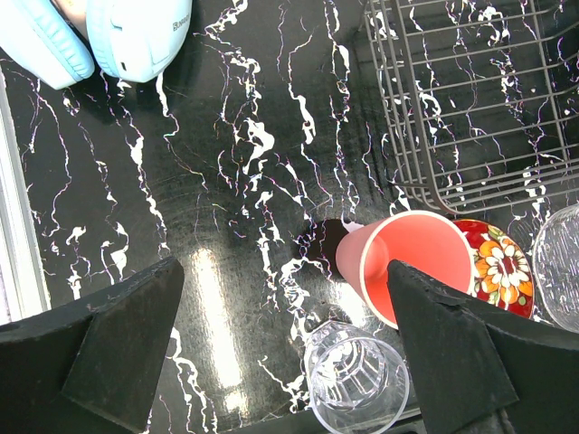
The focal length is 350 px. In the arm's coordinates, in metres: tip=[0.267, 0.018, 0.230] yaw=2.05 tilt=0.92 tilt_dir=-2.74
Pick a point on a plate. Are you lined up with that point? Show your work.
Plate: at (503, 279)
Spot straight below the gripper: (266, 250)
Offset right in the picture ≈ 0.262 m
Offset up in the picture ≈ -0.030 m
Picture right, in the arm's axes = (cos(yaw), sin(yaw)) = (cos(2.05), sin(2.05)) = (-0.461, 0.887)
Picture up, in the arm's axes = (-sin(yaw), cos(yaw)) = (-0.887, -0.461)
Move = offset right × picture right + offset up × picture up = 0.262 × (-0.461, 0.887) + (-0.030) × (-0.887, -0.461) = (-0.094, 0.246) m
New position = tip + move = (0.267, 0.018) + (-0.094, 0.246) = (0.173, 0.264) m
Length of the move = √((-0.094)² + 0.246²) = 0.263 m
Lined up (within 0.02 m)? 0.263 ≥ 0.02, so no
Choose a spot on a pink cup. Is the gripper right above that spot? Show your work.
Pink cup: at (419, 239)
Spot straight below the gripper: (266, 250)
Offset right in the picture ≈ 0.125 m
Offset up in the picture ≈ 0.014 m
Picture right, in the arm's axes = (cos(yaw), sin(yaw)) = (cos(2.05), sin(2.05)) = (-0.461, 0.887)
Picture up, in the arm's axes = (-sin(yaw), cos(yaw)) = (-0.887, -0.461)
Move = offset right × picture right + offset up × picture up = 0.125 × (-0.461, 0.887) + 0.014 × (-0.887, -0.461) = (-0.070, 0.104) m
New position = tip + move = (0.267, 0.018) + (-0.070, 0.104) = (0.197, 0.122) m
Length of the move = √((-0.070)² + 0.104²) = 0.125 m
Lined up (within 0.02 m)? 0.125 ≥ 0.02, so no
